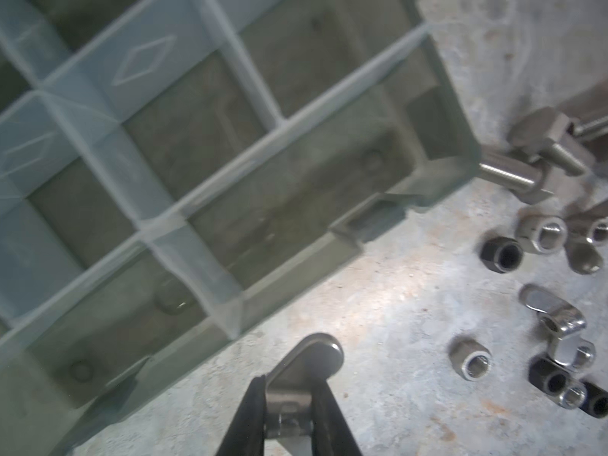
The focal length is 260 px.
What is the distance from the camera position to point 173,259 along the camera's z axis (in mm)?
110

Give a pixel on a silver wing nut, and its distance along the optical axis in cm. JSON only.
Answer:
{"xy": [305, 367], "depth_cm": 8.8}

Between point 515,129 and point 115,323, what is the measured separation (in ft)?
0.963

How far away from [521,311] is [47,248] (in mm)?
325

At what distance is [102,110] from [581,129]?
0.282 meters

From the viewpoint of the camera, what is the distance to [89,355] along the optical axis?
0.162 metres

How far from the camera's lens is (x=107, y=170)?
4.04 inches

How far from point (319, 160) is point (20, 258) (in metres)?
0.170

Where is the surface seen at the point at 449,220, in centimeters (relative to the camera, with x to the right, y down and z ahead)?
(10.1, -0.4, 18.6)

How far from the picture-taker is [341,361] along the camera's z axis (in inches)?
3.60

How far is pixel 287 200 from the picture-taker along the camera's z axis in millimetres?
166

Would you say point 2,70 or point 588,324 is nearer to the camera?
point 2,70

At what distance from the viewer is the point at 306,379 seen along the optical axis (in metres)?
0.089

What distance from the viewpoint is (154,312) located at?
16.5 centimetres

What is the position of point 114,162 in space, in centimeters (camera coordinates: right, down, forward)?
(-8.8, -2.8, 11.3)

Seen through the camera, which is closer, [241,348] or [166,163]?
[166,163]

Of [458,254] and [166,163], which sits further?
[458,254]

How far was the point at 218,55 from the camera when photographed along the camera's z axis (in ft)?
0.492
